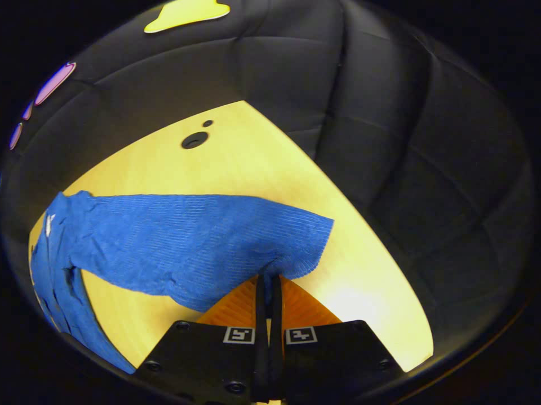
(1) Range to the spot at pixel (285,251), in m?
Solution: The depth at the spot at pixel (285,251) is 0.156 m.
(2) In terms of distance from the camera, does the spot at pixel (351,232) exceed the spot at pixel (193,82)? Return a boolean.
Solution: False
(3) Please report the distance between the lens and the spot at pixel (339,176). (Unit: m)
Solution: From the lens, the spot at pixel (339,176) is about 0.672 m away.
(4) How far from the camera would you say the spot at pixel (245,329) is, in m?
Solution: The spot at pixel (245,329) is at a depth of 0.061 m.
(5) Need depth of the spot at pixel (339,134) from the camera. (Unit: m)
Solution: The distance between the lens and the spot at pixel (339,134) is 0.537 m.
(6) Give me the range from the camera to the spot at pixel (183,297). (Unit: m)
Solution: The camera is separated from the spot at pixel (183,297) by 0.133 m.
